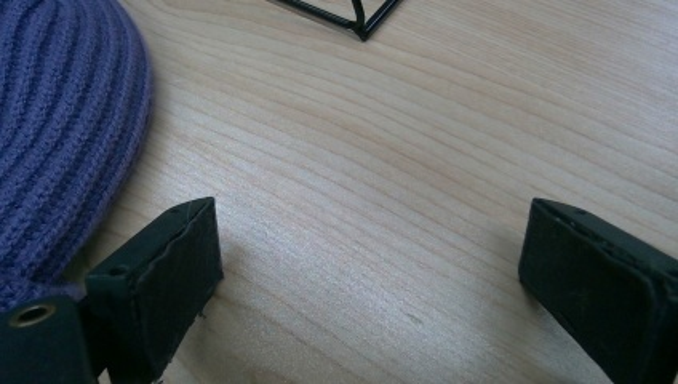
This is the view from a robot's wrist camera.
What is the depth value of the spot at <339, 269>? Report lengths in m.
0.10

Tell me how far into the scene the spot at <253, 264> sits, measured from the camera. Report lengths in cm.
10

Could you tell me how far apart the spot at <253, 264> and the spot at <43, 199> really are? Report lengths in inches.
2

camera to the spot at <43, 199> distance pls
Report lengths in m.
0.09

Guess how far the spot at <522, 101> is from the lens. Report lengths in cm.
13

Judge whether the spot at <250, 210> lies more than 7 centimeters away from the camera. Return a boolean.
true

